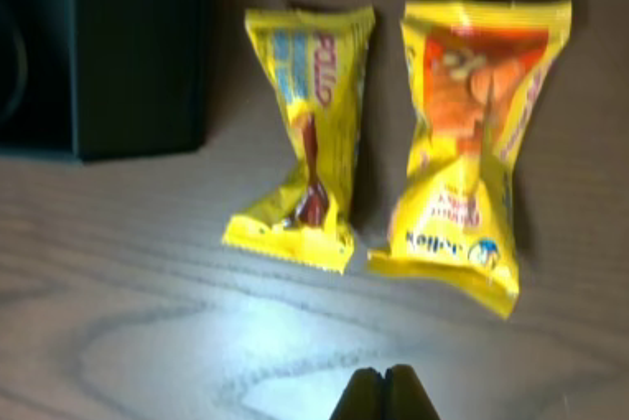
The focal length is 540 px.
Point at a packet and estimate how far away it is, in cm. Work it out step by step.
Location: (484, 46)
Endpoints: (437, 279), (490, 4)
Span in the image = √((490 - 437)² + (279 - 4)²) = 280 px
Actual span ≈ 11.1 cm
Distance = focal length × actual span / span in the image = 540 × 11.1 / 280 = 21.4 cm
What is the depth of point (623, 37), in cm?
21.6
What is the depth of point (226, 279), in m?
0.264
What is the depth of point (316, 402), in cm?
26.4
